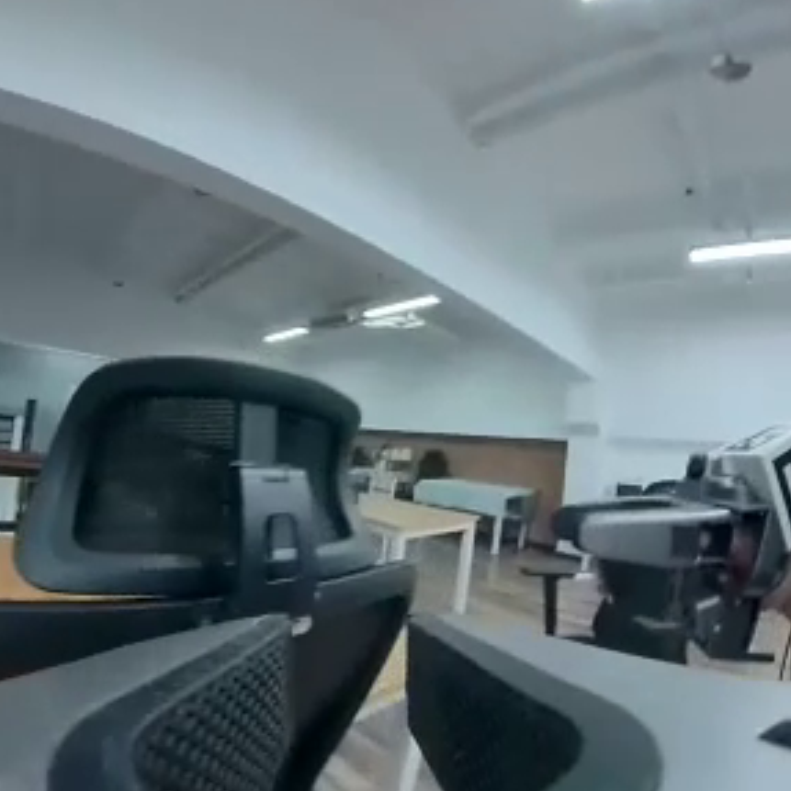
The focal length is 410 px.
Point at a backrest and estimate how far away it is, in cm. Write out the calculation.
Location: (128, 511)
Edges: (194, 359), (194, 596)
Apparent size = 596 - 359 = 237 px
True size ~ 18.5 cm
Distance from the camera = focal length * true size / apparent size = 410 * 18.5 / 237 = 32.0 cm
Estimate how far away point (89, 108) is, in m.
1.17
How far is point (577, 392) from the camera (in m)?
4.55
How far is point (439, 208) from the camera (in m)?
2.55
